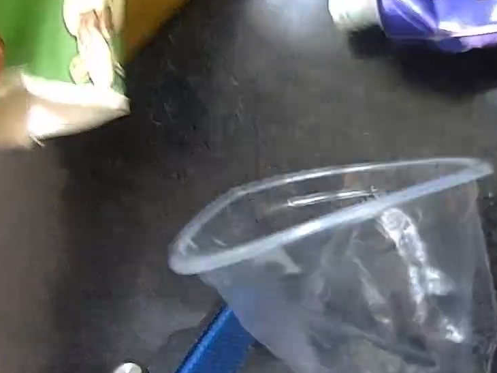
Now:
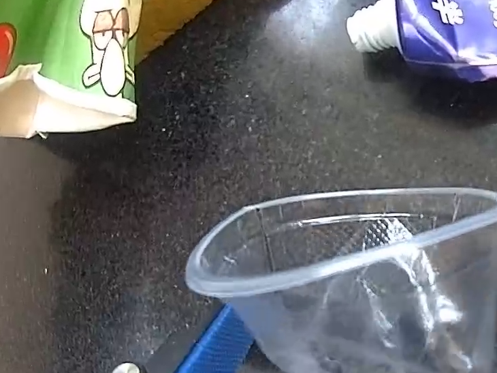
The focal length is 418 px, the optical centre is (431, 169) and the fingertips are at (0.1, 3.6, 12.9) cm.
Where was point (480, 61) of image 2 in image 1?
[460, 33]
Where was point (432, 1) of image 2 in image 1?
out of view
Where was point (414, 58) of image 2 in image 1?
[395, 33]
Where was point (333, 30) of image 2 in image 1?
[316, 11]
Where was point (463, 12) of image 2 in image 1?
out of view
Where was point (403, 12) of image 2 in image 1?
out of view
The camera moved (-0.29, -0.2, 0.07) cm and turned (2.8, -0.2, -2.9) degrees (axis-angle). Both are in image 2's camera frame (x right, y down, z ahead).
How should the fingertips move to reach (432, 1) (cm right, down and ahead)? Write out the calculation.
Match in image 1: out of view, so can't triangulate
Depth by eye ≈ 11.1 cm
Right of the camera ≈ 0.0 cm
Down from the camera ≈ -4.7 cm
From the fingertips = (right, down, depth) - fingertips = (0.0, -4.7, 11.1) - (0.1, 3.6, 12.9) = (-0.1, -8.3, -1.8) cm
Would closing now pinch that exact spot? no
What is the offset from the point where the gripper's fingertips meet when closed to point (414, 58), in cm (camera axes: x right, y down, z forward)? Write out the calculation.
Match in image 1: (395, 33)
Lens distortion: small
Without the rotation = (395, 33) rotated by (-2.8, 0.2, 2.9) degrees = (403, 54)
Shift in x = 403 - 414 = -11 px
Pixels from centre = 403 - 431 = -28 px
Depth = (focal length × move right - pixels from centre × move ahead) / shift = (418 × (-0.29) - (-28) × 0.07) / (-11) = (-121.22 - (-1.96)) / (-11) = -119.26 / (-11) = 10.8 cm
Right of the camera = (x - centre x) × depth / focal length = (414 - 431) × 10.8 / 418 = -0.4 cm
Down from the camera = (y - centre y) × depth / focal length = (58 - 169) × 10.8 / 418 = -2.9 cm
From the fingertips = (right, down, depth) - fingertips = (-0.4, -2.9, 10.8) - (0.1, 3.6, 12.9) = (-0.5, -6.5, -2.1) cm
Would closing now pinch that exact spot? no
